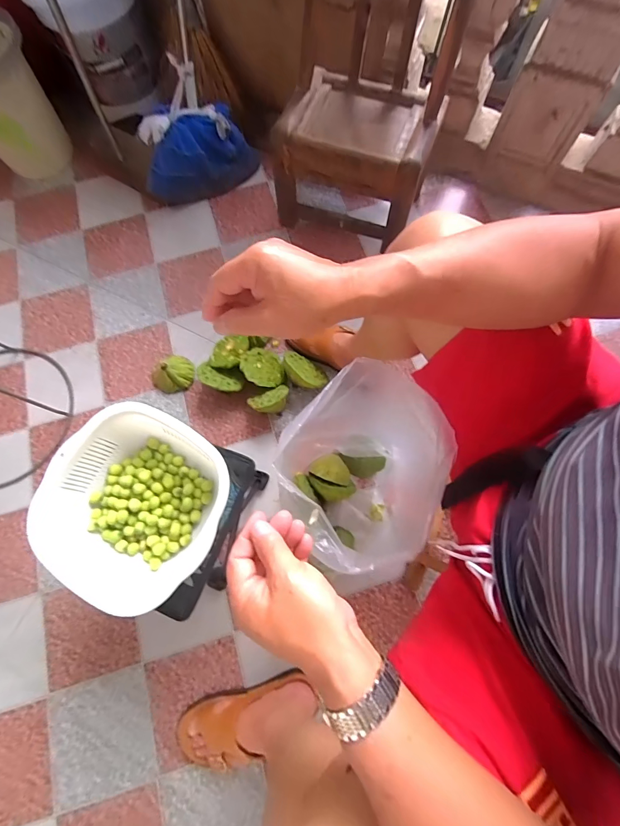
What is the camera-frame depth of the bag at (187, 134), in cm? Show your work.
Opposite edges: (168, 52), (253, 174)
Actual size parallel to the image plane ≈ 40.9 cm
Size in pixels = √((253 - 168)² + (174 - 52)²) = 149 px
Focal length ≈ 350 px
Distance from the camera = focal length × actual size / size in pixels = 350 × 40.9 / 149 = 96.1 cm
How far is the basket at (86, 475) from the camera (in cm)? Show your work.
Opposite edges: (188, 426), (66, 588)
Actual size parallel to the image plane ≈ 31.7 cm
Size in pixels = √((188 - 66)² + (588 - 426)²) = 203 px
Distance from the camera = focal length × actual size / size in pixels = 350 × 31.7 / 203 = 54.7 cm
